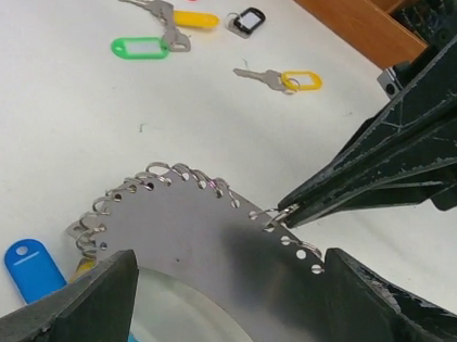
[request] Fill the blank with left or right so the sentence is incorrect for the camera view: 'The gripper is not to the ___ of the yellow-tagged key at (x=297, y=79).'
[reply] Left.
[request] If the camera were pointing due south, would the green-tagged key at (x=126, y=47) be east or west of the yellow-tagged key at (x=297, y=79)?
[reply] East.
